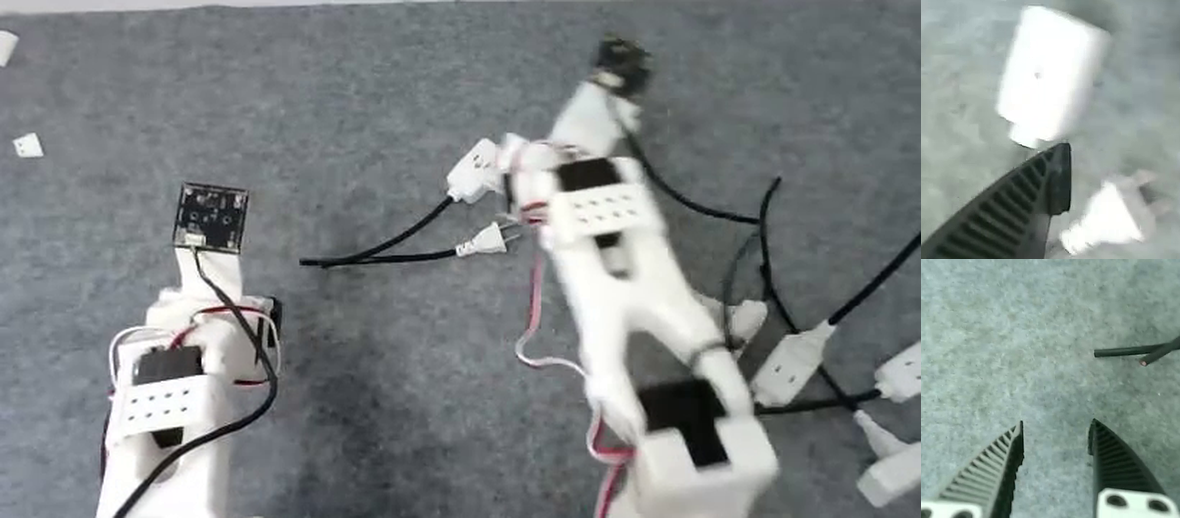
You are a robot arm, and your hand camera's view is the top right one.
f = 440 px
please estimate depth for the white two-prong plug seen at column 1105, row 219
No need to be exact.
Somewhere near 18 cm.
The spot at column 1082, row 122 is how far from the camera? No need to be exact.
The camera is 20 cm from the spot at column 1082, row 122.
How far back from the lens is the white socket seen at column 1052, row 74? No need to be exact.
It's roughly 18 cm from the lens.
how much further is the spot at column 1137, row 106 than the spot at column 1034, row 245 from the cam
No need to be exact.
Just about 8 cm.
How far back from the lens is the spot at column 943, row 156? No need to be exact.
Roughly 23 cm.
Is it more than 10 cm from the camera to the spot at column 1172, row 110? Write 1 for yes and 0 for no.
1
